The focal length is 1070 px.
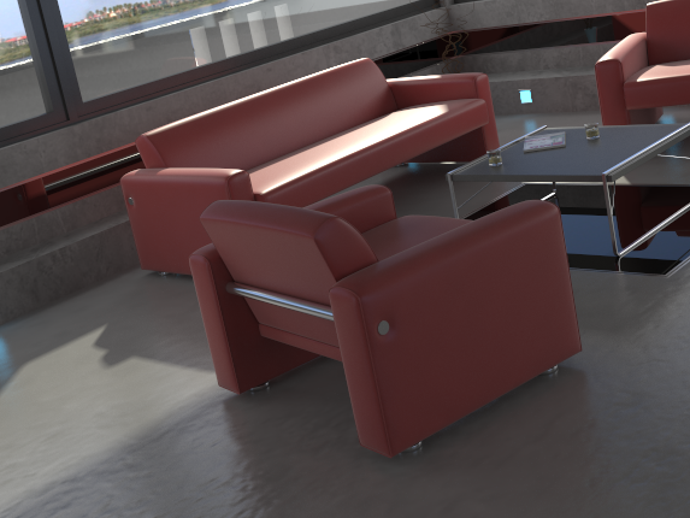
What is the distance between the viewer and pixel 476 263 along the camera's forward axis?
12.9 ft

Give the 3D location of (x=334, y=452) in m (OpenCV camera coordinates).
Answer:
(-0.04, 0.71, 4.00)

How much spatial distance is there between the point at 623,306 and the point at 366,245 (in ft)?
4.96

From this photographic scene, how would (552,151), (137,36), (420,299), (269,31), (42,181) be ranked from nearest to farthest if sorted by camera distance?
(420,299)
(552,151)
(42,181)
(137,36)
(269,31)

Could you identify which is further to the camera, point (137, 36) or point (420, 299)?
point (137, 36)

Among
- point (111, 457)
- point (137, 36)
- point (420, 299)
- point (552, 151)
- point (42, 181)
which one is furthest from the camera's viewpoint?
point (137, 36)

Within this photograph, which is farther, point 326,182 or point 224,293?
point 326,182

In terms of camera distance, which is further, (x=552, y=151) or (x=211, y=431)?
(x=552, y=151)

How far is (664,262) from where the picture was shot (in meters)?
5.26

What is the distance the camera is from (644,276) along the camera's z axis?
5125 mm

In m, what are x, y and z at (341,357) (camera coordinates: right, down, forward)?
(-0.02, 0.37, 4.14)

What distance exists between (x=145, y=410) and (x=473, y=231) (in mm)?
1706

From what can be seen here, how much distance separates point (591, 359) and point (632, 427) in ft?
1.96

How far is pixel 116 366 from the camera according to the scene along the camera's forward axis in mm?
5270

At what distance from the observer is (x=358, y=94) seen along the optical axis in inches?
306

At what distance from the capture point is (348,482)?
3.77 m

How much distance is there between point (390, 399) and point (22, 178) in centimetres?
384

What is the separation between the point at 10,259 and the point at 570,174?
3434mm

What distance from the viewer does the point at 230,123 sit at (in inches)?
273

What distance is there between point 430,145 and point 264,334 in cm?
288

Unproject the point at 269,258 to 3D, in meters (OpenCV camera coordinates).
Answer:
(-0.29, 0.00, 4.08)

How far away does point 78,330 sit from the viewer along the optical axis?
593cm

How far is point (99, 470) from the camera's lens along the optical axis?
4205 millimetres
